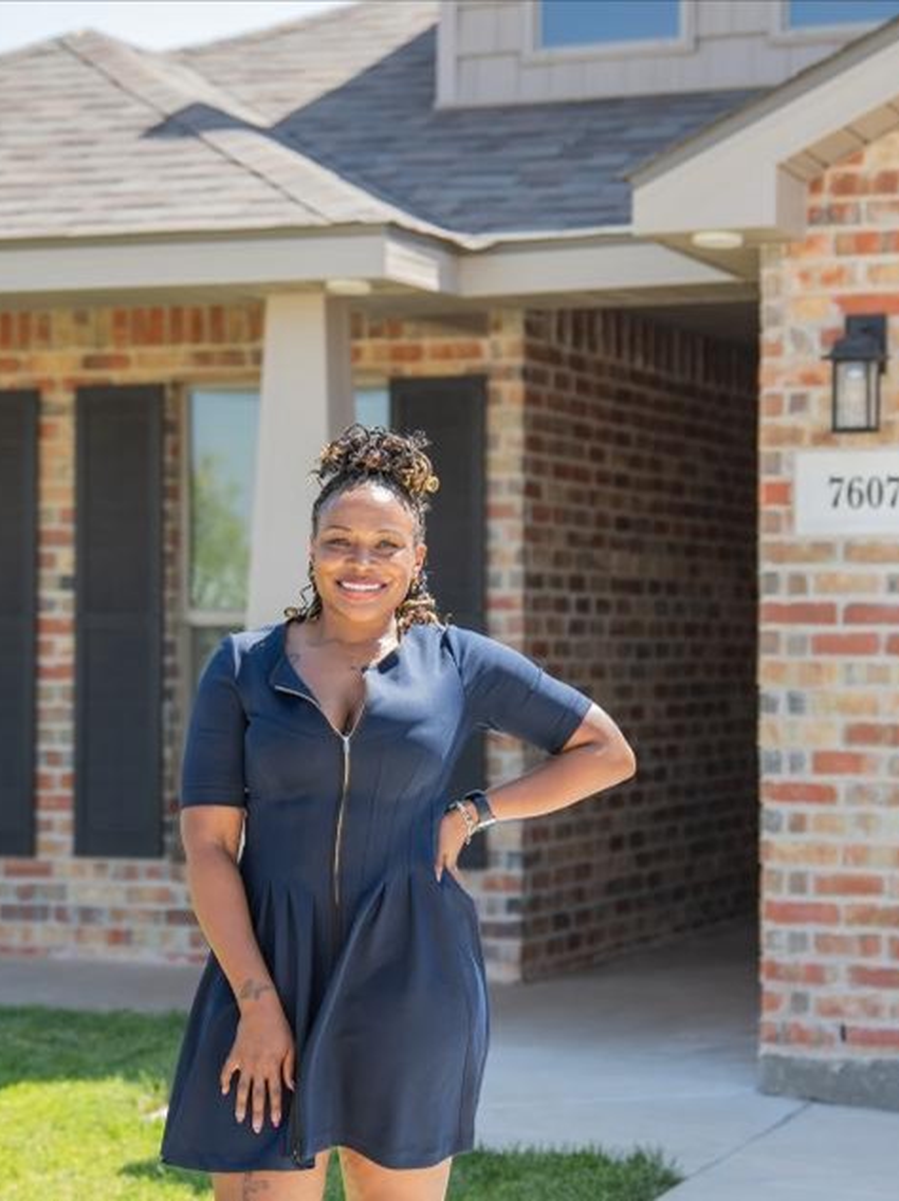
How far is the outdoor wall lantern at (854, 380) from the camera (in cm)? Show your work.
Opposite edges: (858, 315), (858, 433)
Physical size ~ 36.7 cm
Apparent size = 433 - 315 = 118 px
Focal length ~ 2510 px
Distance from the camera = focal length * physical size / apparent size = 2510 * 36.7 / 118 = 780.7 cm
